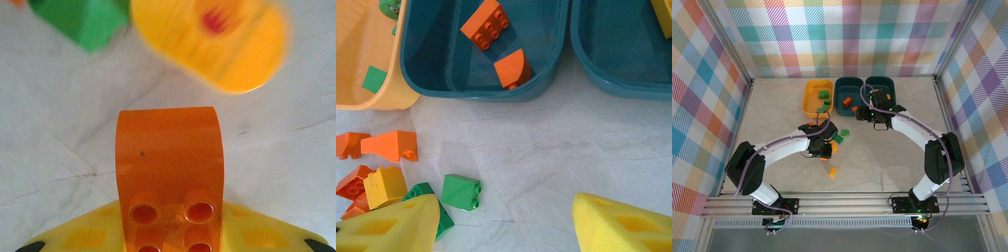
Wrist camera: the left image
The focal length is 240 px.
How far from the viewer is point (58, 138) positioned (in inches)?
5.13

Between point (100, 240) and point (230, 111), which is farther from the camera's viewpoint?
point (230, 111)

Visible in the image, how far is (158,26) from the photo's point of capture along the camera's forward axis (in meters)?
0.087

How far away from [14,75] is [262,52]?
11.6cm

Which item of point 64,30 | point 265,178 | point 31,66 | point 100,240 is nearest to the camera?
point 100,240

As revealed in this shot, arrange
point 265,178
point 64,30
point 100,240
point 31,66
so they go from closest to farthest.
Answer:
1. point 100,240
2. point 64,30
3. point 31,66
4. point 265,178

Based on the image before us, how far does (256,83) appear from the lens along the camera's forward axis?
0.316 ft

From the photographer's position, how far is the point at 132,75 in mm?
123

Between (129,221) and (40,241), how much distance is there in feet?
0.079

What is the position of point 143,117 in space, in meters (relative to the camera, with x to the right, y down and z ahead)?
(-0.008, -0.003, 0.079)

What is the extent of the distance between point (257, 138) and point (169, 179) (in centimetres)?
8.5

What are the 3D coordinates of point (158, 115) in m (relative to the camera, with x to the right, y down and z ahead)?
(-0.003, -0.004, 0.080)

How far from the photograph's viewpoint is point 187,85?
12.6 centimetres

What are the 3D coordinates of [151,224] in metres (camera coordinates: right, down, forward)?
(-0.005, 0.030, 0.073)

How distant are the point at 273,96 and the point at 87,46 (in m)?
0.099

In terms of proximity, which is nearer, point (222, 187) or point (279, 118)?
point (222, 187)

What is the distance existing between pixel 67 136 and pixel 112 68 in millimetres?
45

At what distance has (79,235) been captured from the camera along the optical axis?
0.068 metres

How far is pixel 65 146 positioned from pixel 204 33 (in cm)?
9.4

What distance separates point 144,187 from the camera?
72 mm

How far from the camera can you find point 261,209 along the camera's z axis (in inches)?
6.10

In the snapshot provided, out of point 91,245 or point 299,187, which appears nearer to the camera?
point 91,245

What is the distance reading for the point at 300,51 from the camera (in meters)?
0.125
